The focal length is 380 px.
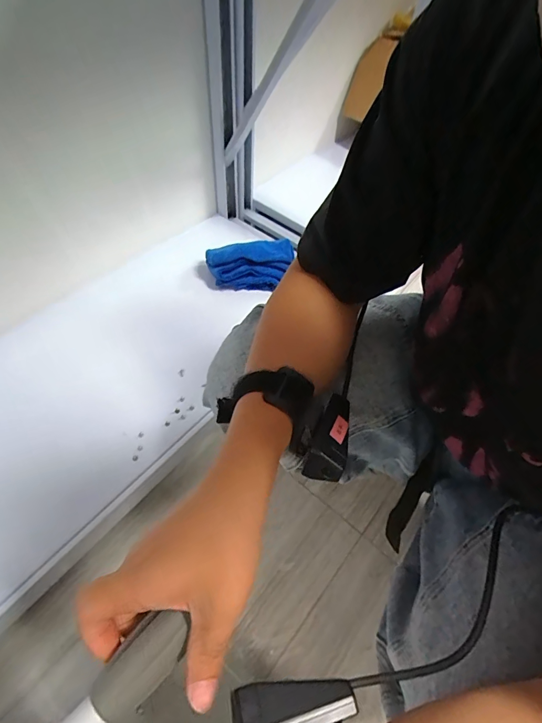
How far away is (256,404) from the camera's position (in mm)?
273

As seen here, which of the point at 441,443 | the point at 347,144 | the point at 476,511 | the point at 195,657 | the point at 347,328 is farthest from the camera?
the point at 347,144

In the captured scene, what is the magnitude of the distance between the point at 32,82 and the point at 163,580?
1.609 ft

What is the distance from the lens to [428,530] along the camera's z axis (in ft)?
1.376

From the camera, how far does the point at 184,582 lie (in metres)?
0.209

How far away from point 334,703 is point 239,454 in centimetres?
15.1

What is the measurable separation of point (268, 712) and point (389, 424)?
264mm

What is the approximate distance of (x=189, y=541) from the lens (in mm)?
220

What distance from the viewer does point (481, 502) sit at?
390 millimetres

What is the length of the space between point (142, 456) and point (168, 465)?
0.042m

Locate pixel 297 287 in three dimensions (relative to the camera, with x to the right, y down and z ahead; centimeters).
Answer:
(2.3, -6.4, 33.0)

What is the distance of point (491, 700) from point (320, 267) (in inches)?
12.00

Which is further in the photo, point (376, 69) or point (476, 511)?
point (376, 69)

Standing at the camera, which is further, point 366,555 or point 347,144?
point 347,144

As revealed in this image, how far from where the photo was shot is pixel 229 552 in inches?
8.66

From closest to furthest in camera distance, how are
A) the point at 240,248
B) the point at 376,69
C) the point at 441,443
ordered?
the point at 441,443 → the point at 240,248 → the point at 376,69

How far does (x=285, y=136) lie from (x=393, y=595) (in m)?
0.984

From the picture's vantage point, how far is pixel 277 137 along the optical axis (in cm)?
91.8

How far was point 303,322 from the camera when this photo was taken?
32.7 cm

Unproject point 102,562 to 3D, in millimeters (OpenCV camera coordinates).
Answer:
(-269, 321, 613)

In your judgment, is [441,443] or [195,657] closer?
[195,657]

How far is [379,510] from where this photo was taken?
26.83 inches

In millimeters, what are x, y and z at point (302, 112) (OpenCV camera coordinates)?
(80, -623, 961)
